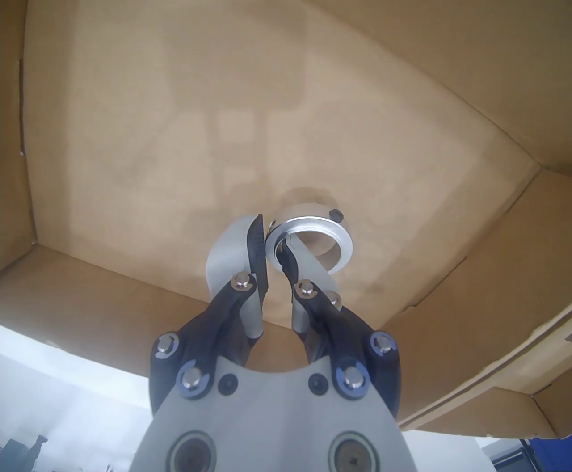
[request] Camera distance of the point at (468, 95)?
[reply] 11.3 centimetres
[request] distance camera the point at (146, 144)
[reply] 12.2 centimetres
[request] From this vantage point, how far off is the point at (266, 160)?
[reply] 12.8 centimetres
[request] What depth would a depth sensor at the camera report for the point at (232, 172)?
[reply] 13.1 centimetres
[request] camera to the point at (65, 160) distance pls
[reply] 12.5 centimetres
